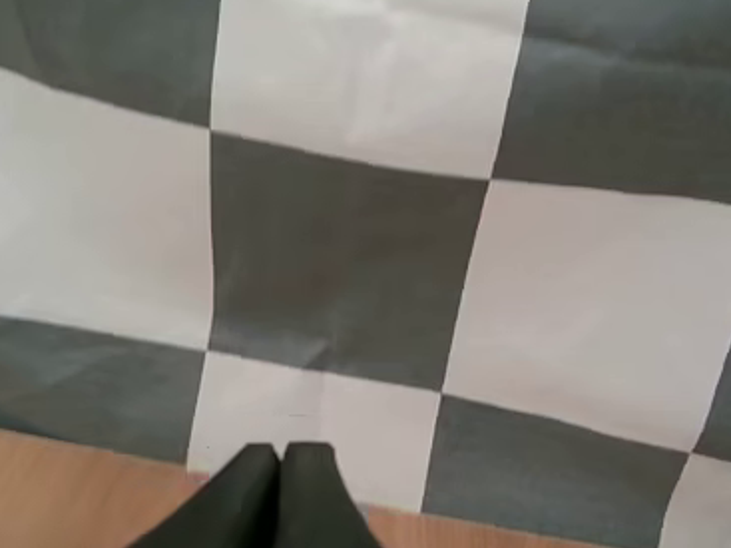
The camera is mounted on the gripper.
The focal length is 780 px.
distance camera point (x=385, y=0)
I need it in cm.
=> 38.9 cm from the camera.
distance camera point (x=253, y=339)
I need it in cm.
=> 50.2 cm from the camera.
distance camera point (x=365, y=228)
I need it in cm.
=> 44.8 cm from the camera.
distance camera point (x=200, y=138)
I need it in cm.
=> 43.8 cm from the camera.
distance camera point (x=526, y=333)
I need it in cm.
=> 46.9 cm from the camera.
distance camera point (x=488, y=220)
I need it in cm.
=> 43.5 cm from the camera.
